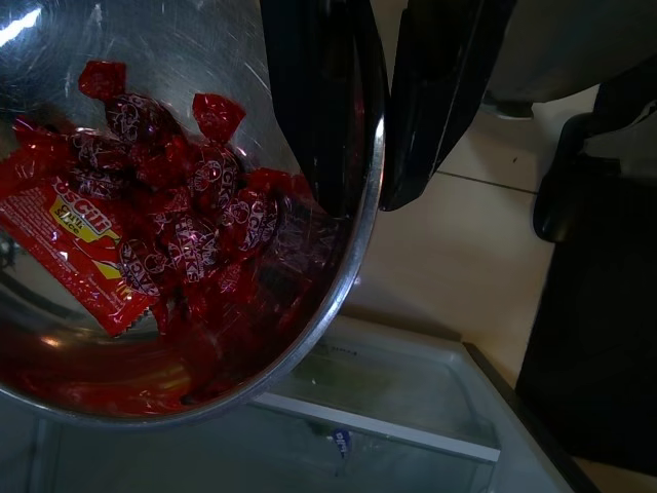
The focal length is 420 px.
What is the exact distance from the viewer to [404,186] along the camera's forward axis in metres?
0.084

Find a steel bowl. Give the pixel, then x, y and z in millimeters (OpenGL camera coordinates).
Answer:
(62, 401), at (-81, -48, -126)

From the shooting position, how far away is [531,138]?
61.3cm

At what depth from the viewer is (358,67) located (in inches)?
3.14

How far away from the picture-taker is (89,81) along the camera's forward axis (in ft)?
0.493

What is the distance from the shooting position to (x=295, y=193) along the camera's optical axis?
0.139 meters

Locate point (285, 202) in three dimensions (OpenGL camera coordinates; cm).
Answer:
(-1.4, 1.3, -14.1)

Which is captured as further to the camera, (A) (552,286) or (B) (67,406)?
(A) (552,286)

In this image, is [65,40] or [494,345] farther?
[494,345]

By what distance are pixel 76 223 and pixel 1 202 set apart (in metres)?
0.026

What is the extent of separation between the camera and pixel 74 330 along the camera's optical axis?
6.17 inches

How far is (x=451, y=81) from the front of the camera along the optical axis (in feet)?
0.224

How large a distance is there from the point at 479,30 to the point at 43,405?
5.68 inches

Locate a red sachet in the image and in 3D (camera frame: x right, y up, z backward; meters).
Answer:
(72, 253), at (-0.093, -0.004, -0.151)

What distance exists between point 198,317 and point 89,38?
10.8cm

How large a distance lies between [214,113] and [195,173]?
0.024m

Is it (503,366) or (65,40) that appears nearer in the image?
(65,40)

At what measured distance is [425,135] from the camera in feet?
0.247

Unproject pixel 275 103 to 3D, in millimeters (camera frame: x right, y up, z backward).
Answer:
(-10, 25, -75)
